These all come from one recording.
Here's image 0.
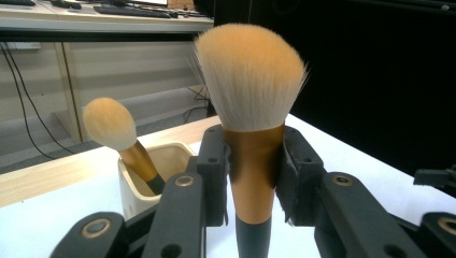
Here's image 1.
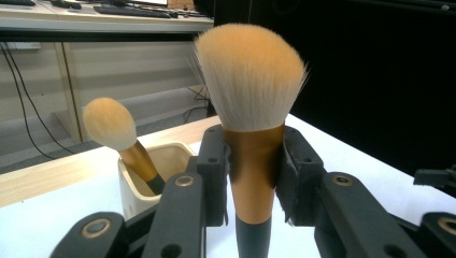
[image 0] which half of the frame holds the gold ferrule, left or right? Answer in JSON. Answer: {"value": "left"}
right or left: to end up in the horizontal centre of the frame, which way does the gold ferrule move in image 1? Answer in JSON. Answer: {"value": "right"}
